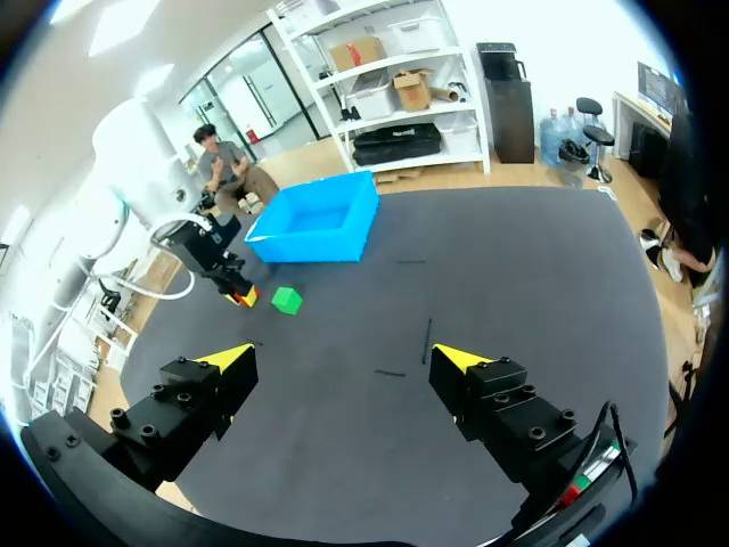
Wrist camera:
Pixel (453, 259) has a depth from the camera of 320 mm.
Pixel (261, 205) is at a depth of 2440 mm.
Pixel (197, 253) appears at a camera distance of 290 mm.
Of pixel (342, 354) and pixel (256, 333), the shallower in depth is pixel (342, 354).
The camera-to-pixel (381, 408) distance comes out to 228 mm.
